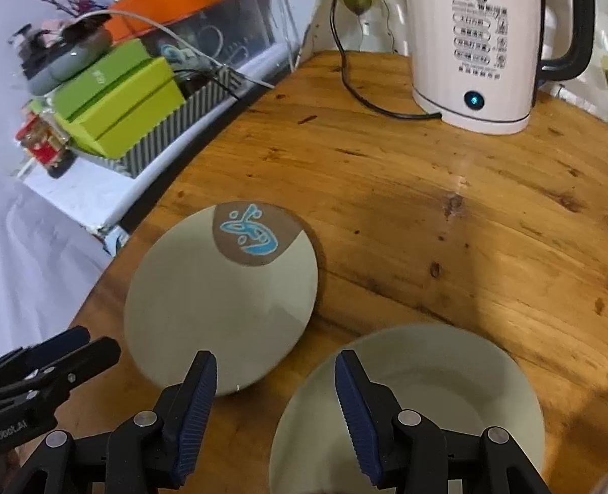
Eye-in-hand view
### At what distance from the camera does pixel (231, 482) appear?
14.3 cm

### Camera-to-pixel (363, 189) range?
24.9 cm

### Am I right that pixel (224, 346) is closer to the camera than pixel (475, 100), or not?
yep

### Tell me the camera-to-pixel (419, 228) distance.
21.7 cm

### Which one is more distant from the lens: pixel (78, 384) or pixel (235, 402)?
pixel (235, 402)

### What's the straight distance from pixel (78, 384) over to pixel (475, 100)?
37.8 cm

